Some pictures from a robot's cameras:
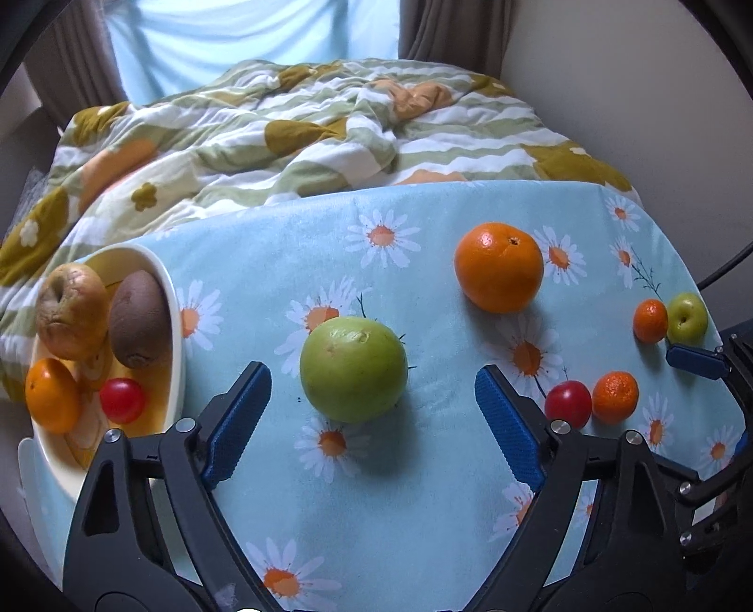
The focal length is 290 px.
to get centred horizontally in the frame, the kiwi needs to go right.
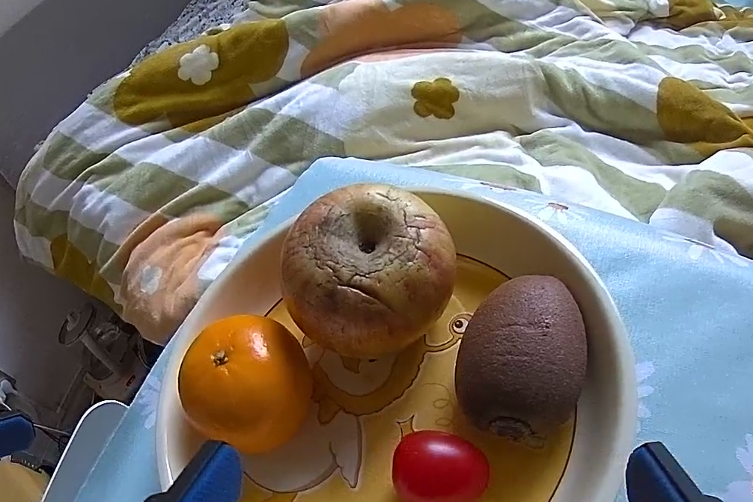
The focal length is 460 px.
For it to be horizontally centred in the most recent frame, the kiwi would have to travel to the left.
